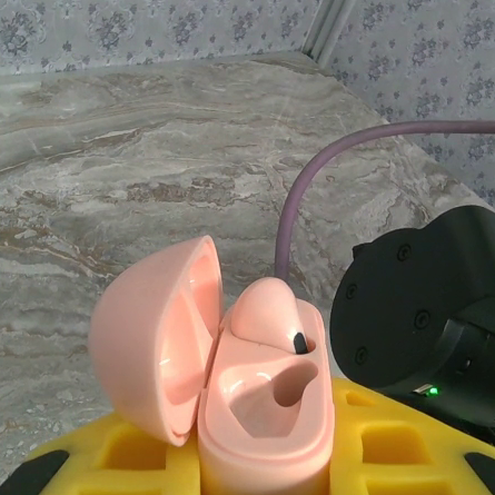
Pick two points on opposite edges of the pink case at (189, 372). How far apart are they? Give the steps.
True size: about 3.8 cm
Opposite edges: (95, 372), (328, 372)
Size in the image = 328 - 95 = 233 px
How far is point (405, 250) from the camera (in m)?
0.149
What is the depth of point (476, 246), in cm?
12.7
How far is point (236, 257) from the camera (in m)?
0.419
